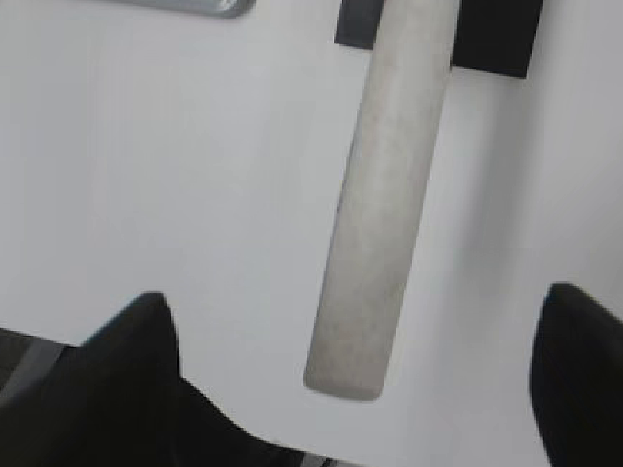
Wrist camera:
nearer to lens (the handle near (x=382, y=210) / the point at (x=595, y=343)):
the point at (x=595, y=343)
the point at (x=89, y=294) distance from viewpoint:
13.2 inches
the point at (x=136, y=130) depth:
12.1 inches
